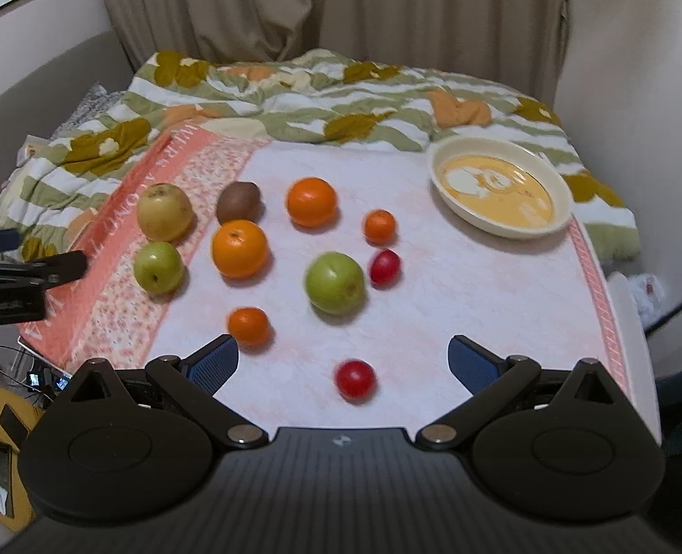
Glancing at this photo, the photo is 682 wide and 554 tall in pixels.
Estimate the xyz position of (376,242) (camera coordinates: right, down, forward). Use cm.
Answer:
(3.7, -3.6, 34.3)

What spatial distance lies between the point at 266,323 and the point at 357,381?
9.1 cm

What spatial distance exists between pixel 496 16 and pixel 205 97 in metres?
1.25

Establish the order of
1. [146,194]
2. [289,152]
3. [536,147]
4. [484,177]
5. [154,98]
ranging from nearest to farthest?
[146,194], [484,177], [289,152], [536,147], [154,98]

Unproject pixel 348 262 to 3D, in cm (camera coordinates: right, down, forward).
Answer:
(0.7, -1.2, 27.9)

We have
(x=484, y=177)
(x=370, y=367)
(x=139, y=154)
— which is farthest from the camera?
(x=139, y=154)

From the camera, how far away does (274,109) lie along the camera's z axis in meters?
0.93

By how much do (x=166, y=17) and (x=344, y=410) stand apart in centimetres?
177.9

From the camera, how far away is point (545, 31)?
0.92m

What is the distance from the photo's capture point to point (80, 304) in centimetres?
30.4

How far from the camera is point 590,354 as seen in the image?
253 millimetres

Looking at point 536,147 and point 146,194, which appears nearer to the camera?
point 146,194

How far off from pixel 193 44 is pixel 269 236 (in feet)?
4.86

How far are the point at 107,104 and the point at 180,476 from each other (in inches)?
61.62

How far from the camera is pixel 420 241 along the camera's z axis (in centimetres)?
35.2

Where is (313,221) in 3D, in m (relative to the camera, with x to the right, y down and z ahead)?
(-0.029, -0.059, 0.350)

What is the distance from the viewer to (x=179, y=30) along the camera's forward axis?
1.11 m

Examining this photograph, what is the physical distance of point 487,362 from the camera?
0.10 m

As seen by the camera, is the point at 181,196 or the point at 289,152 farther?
the point at 289,152

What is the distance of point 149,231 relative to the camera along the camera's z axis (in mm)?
335

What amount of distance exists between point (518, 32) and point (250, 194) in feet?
4.85

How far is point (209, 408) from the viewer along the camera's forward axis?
67mm

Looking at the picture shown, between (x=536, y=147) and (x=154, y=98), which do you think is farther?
(x=154, y=98)
